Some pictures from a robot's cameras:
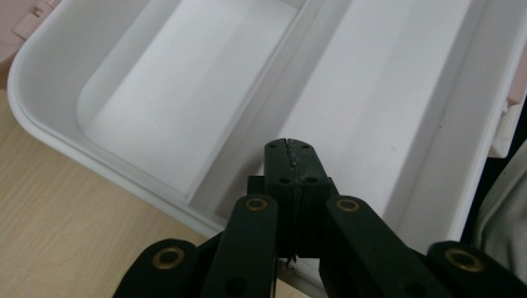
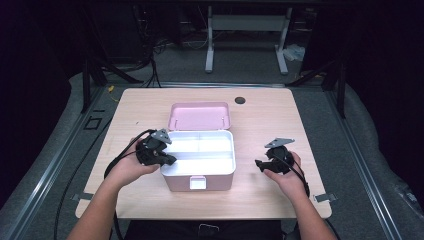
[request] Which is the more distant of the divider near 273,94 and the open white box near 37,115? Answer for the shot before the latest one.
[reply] divider
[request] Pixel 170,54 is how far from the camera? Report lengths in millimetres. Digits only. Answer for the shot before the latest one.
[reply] 126
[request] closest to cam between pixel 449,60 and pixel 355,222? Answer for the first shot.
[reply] pixel 355,222
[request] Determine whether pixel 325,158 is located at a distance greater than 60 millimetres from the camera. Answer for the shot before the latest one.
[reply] Yep
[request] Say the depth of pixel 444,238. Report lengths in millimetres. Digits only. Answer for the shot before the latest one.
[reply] 80
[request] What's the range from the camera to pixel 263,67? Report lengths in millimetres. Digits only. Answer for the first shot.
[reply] 125
